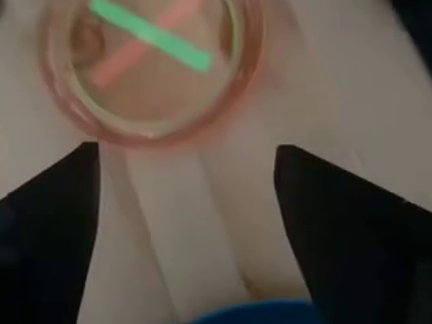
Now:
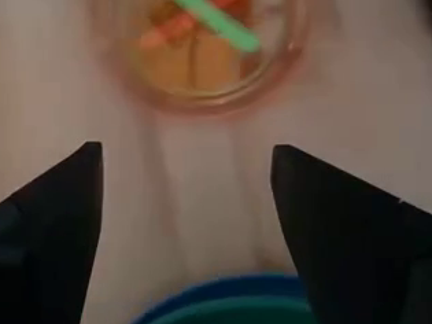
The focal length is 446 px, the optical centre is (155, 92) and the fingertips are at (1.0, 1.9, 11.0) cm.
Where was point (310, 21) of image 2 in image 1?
[262, 26]
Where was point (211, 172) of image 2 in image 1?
[186, 203]
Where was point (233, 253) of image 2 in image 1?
[223, 286]
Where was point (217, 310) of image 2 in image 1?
out of view
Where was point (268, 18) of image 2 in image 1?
[218, 31]
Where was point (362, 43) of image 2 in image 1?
[321, 38]
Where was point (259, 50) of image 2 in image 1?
[214, 65]
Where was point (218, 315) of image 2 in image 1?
out of view
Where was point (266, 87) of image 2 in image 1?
[227, 102]
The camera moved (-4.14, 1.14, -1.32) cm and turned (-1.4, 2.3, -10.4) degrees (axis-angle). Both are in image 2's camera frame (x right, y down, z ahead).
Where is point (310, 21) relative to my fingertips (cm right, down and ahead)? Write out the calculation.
Match in image 1: (262, 26)
Lens distortion: small
With the camera's turn undone = (262, 26) rotated by (1.4, -2.3, 10.4) degrees = (255, 34)
Shift in x = 255 − 310 = -55 px
Pixels from centre = 255 − 155 = 100 px
Depth = (focal length × move right − pixels from centre × move ahead) ÷ shift = (446 × (-4.14) − 100 × (-1.32)) ÷ (-55) = (-1846.44 − (-132)) ÷ (-55) = -1714.44 ÷ (-55) = 31.2 cm
Right of the camera = (x − centre x) × depth ÷ focal length = (310 − 155) × 31.2 ÷ 446 = 10.8 cm
Down from the camera = (y − centre y) × depth ÷ focal length = (21 − 92) × 31.2 ÷ 446 = -5.0 cm
Offset = (right, down, depth) − fingertips = (10.8, -5.0, 31.2) − (1.0, 1.9, 11.0) = (9.8, -6.9, 20.2) cm
Would the fingertips close on that exact spot? no
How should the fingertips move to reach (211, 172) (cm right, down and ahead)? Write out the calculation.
Match in image 1: (186, 203)
Lens distortion: small
With the camera's turn undone = (186, 203) rotated by (1.4, -2.3, 10.4) degrees = (149, 194)
Shift in x = 149 − 211 = -62 px
Pixels from centre = 149 − 155 = -6 px
Depth = (focal length × move right − pixels from centre × move ahead) ÷ shift = (446 × (-4.14) − (-6) × (-1.32)) ÷ (-62) = (-1846.44 − 7.92) ÷ (-62) = -1854.36 ÷ (-62) = 29.9 cm
Right of the camera = (x − centre x) × depth ÷ focal length = (211 − 155) × 29.9 ÷ 446 = 3.8 cm
Down from the camera = (y − centre y) × depth ÷ focal length = (172 − 92) × 29.9 ÷ 446 = 5.4 cm
Offset = (right, down, depth) − fingertips = (3.8, 5.4, 29.9) − (1.0, 1.9, 11.0) = (2.8, 3.5, 18.9) cm
Would the fingertips close on that exact spot? no
